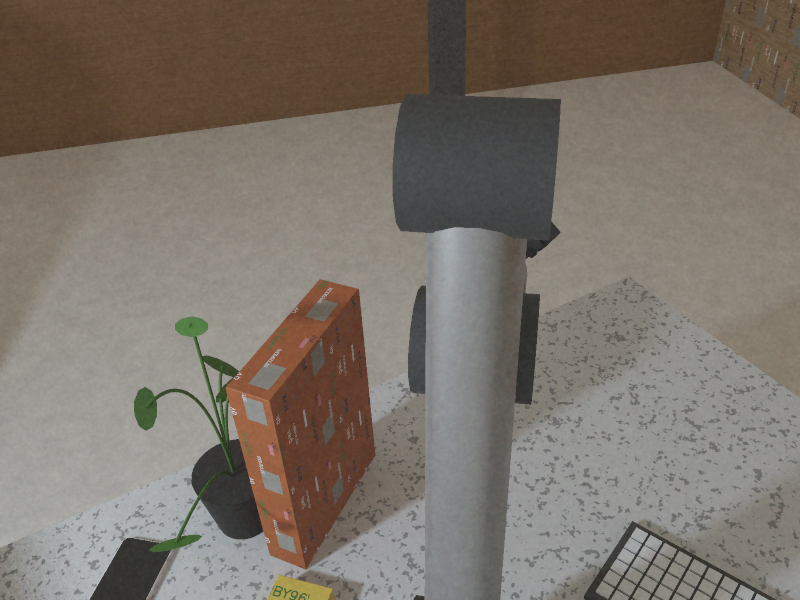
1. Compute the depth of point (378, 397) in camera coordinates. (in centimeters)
approx. 119.9 cm
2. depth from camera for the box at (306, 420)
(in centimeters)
approx. 86.5 cm
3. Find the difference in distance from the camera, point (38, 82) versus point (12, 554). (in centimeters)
approx. 233.9 cm
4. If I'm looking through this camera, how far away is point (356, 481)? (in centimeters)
approx. 106.0 cm
